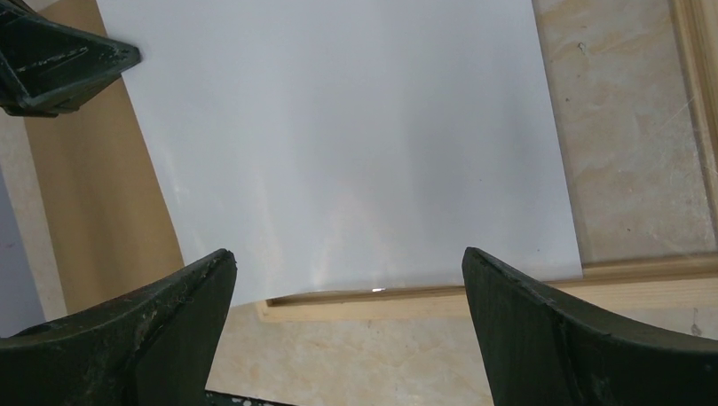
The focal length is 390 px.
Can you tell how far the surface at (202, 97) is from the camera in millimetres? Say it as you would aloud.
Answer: three hundred fifteen millimetres
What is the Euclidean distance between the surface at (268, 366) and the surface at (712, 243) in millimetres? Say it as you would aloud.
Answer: three hundred fifty-three millimetres
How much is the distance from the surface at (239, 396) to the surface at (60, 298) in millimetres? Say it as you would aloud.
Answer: three hundred seventy-four millimetres
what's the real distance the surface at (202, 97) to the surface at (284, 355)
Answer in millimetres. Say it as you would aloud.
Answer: two hundred forty-three millimetres
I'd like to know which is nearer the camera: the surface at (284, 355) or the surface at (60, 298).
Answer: the surface at (284, 355)
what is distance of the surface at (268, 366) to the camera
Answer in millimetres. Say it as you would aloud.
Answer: three hundred seventy-four millimetres
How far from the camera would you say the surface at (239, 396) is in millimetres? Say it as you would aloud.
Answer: four hundred five millimetres
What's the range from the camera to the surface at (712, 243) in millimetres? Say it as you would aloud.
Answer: one hundred ninety-one millimetres
